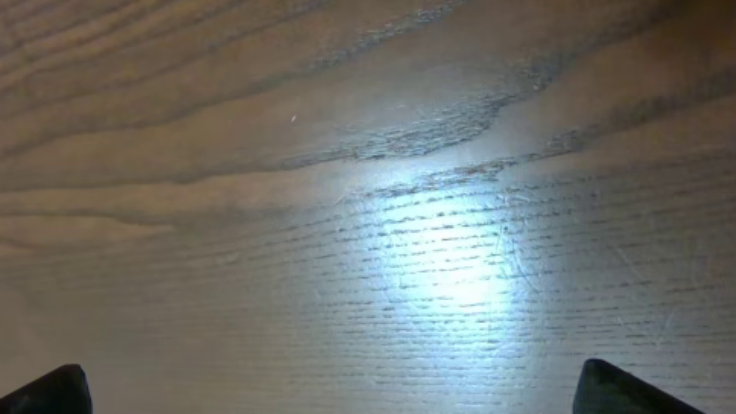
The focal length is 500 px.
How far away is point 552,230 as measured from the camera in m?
0.16

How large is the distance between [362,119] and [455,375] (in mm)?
115

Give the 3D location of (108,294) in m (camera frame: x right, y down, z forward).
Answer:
(-0.137, 0.046, 0.249)

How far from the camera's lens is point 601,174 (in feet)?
0.50

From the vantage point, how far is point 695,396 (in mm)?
180

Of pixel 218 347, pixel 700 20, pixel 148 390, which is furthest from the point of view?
pixel 148 390

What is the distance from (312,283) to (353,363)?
4.5 cm

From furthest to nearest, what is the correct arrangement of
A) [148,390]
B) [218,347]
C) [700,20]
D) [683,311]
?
[148,390], [218,347], [683,311], [700,20]

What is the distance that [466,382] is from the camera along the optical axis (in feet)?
0.68

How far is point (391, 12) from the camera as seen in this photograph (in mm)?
144

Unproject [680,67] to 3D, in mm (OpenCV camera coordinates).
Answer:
(79, -35, 133)

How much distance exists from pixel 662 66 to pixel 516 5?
0.04 m

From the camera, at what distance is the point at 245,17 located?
0.16 meters

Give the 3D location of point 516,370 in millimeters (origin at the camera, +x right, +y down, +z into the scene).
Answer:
(58, 64, 197)

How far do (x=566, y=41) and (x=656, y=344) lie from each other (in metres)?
0.11

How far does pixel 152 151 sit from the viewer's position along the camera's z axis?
0.19 m

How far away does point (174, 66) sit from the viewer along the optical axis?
0.17 m

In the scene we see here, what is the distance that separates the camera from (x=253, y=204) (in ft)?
0.63

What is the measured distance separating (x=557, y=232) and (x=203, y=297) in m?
0.16

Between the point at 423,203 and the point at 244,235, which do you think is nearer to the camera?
the point at 423,203

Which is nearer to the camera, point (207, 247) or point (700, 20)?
point (700, 20)

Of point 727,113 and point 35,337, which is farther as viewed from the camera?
point 35,337
